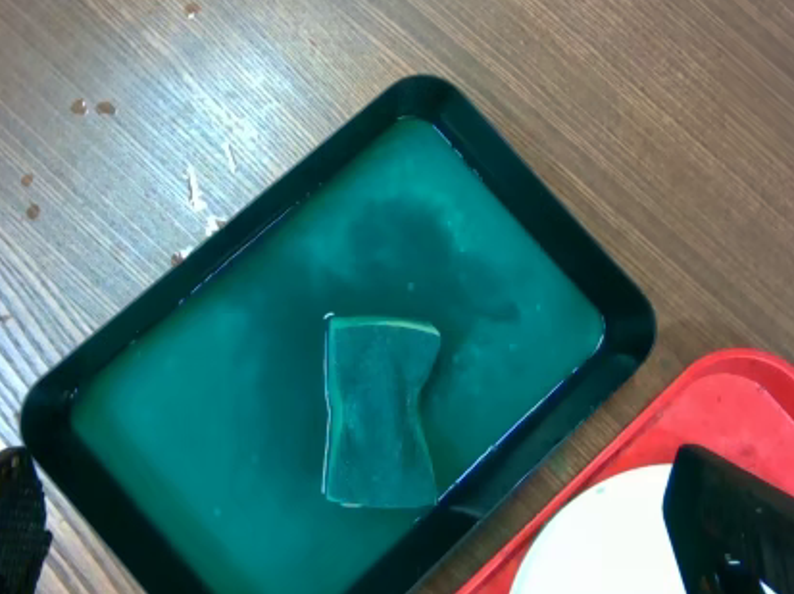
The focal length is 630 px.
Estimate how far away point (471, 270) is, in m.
0.35
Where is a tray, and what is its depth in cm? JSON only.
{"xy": [198, 516], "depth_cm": 32.0}
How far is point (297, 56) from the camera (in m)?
0.36
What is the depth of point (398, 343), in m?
0.31
